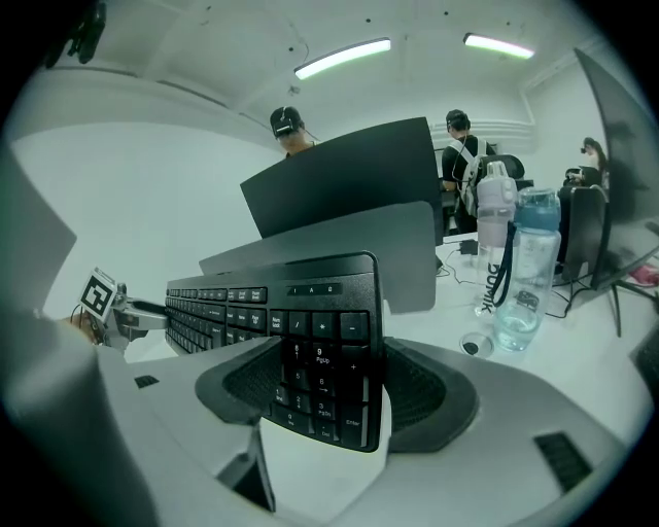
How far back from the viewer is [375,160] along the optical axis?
0.36 m

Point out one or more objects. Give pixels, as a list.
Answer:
- keyboard (279, 300)

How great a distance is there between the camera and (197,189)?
3.791 feet

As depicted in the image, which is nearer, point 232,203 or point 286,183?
point 286,183

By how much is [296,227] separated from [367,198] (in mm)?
250

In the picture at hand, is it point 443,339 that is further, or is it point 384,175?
point 384,175

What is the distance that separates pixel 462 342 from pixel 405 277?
17.6 cm

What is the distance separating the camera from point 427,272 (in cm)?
29.0

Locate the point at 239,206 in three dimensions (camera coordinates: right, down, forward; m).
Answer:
(-1.119, -0.668, 1.641)

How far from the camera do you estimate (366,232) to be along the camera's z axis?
300 millimetres

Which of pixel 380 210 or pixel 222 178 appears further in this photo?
pixel 222 178

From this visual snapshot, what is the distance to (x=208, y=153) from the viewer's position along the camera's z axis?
1.27 m

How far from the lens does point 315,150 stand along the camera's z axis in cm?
39.0

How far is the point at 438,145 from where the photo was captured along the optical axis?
2.23 metres

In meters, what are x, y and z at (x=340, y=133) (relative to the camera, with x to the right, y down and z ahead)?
(0.148, -2.529, 2.532)

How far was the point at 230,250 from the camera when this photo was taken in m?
0.45

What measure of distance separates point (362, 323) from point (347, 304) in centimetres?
1.5

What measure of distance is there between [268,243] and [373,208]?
30.6cm
